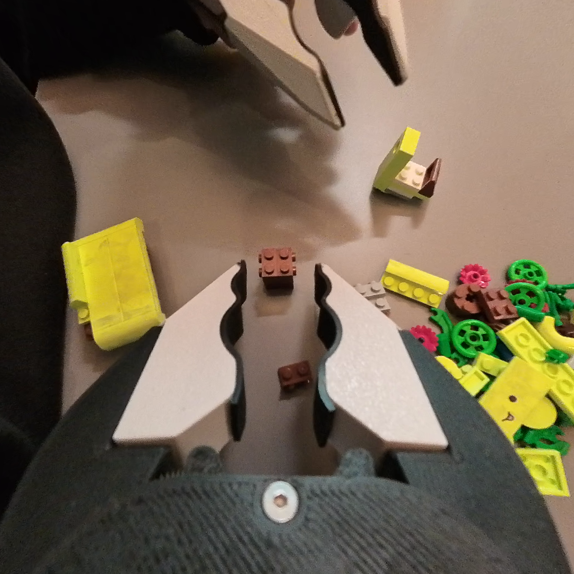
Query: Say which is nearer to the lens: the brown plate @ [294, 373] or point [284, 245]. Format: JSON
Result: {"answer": "brown plate @ [294, 373]"}
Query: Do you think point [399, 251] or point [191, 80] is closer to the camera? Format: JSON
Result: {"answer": "point [399, 251]"}
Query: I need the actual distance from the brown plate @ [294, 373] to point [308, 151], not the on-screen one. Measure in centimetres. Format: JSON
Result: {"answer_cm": 14.4}
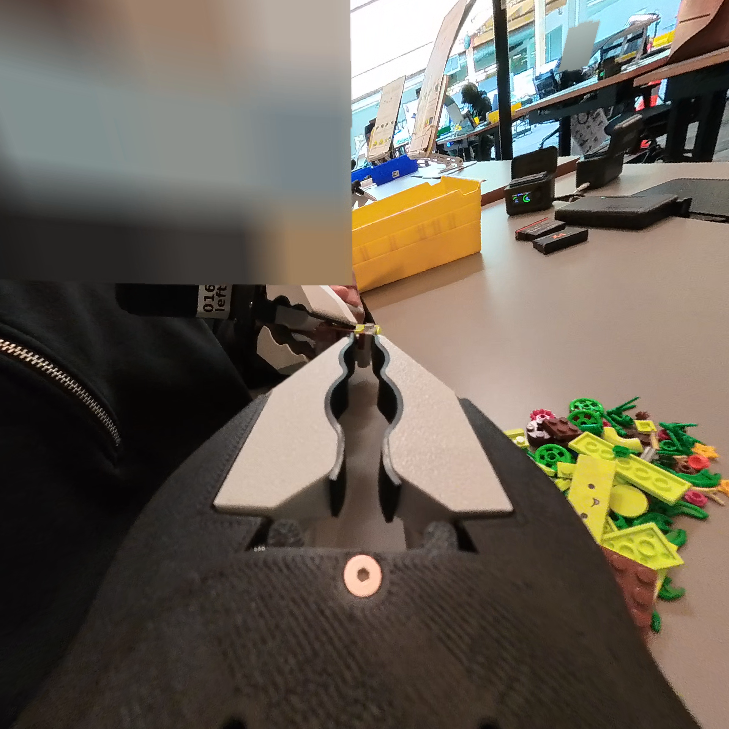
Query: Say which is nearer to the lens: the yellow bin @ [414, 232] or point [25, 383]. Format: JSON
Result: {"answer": "point [25, 383]"}
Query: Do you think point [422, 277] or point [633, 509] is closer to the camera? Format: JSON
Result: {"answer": "point [633, 509]"}
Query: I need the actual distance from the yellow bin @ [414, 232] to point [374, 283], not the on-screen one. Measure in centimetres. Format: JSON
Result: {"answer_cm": 10.1}
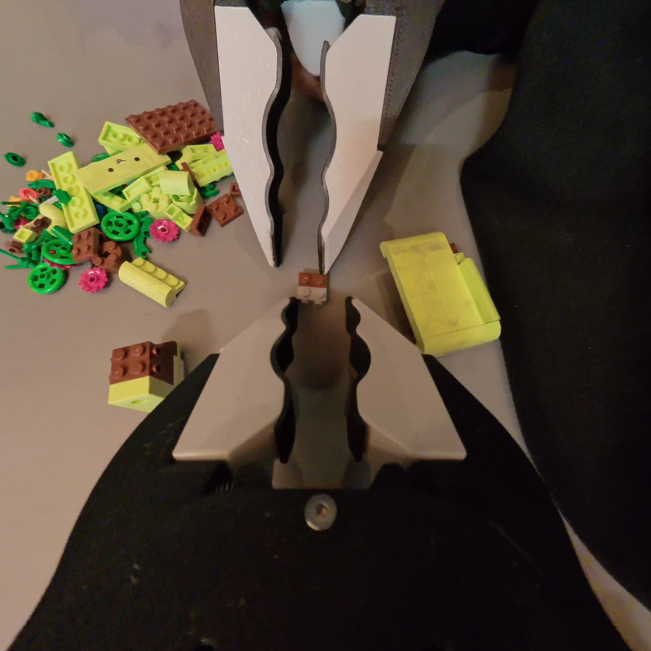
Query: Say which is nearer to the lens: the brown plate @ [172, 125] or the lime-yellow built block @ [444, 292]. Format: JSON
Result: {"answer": "lime-yellow built block"}
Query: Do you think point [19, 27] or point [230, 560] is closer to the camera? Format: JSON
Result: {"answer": "point [230, 560]"}
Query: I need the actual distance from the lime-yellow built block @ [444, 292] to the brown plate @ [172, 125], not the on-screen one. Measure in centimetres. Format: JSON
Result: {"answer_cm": 19.0}
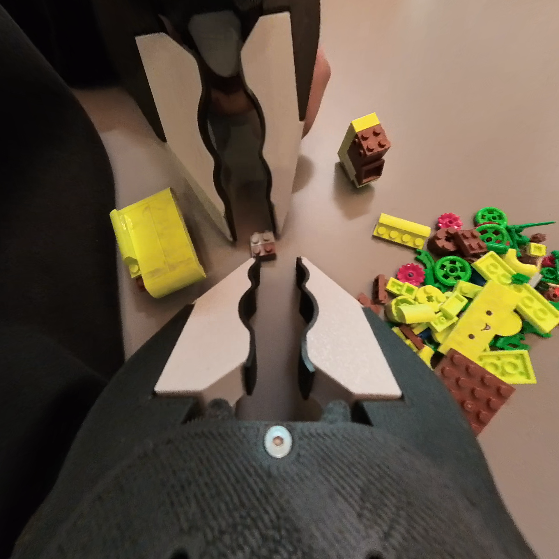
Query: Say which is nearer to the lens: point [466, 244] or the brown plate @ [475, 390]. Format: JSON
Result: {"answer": "brown plate @ [475, 390]"}
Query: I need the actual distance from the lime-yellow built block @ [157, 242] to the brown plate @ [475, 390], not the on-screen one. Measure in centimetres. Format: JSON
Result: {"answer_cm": 18.9}
